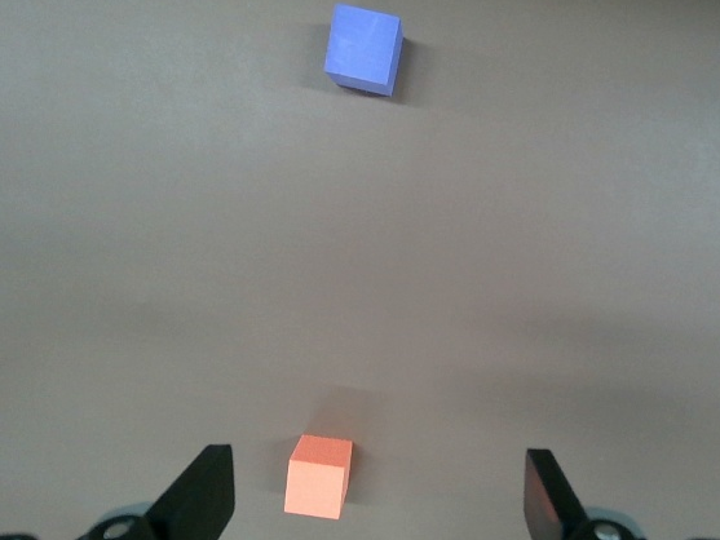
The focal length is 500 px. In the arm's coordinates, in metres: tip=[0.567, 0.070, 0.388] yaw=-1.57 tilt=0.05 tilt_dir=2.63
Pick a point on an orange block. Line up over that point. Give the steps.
Orange block: at (319, 460)
Where the gripper would land: (411, 275)
Error right in the image ≈ -0.101 m
Error up in the image ≈ -0.194 m
Image right, in the arm's axes = (cos(yaw), sin(yaw)) = (cos(-1.57), sin(-1.57)) = (0.001, -1.000)
Image up, in the arm's axes = (-sin(yaw), cos(yaw)) = (1.000, 0.001)
Move = error right * image right + error up * image up = -0.101 * (0.001, -1.000) + (-0.194) * (1.000, 0.001) = (-0.194, 0.101) m
New position = tip + move = (0.567, 0.070) + (-0.194, 0.101) = (0.373, 0.171) m
Length of the move = sqrt((-0.194)^2 + 0.101^2) = 0.219 m
Lined up before moving (within 0.02 m)? 0.219 >= 0.02, so no
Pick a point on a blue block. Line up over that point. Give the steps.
Blue block: at (366, 38)
Where the gripper would land: (411, 275)
Error right in the image ≈ -0.035 m
Error up in the image ≈ 0.228 m
Image right, in the arm's axes = (cos(yaw), sin(yaw)) = (cos(-1.57), sin(-1.57)) = (0.001, -1.000)
Image up, in the arm's axes = (-sin(yaw), cos(yaw)) = (1.000, 0.001)
Move = error right * image right + error up * image up = -0.035 * (0.001, -1.000) + 0.228 * (1.000, 0.001) = (0.228, 0.035) m
New position = tip + move = (0.567, 0.070) + (0.228, 0.035) = (0.795, 0.105) m
Length of the move = sqrt(0.228^2 + 0.035^2) = 0.231 m
Lined up before moving (within 0.02 m)? 0.231 >= 0.02, so no
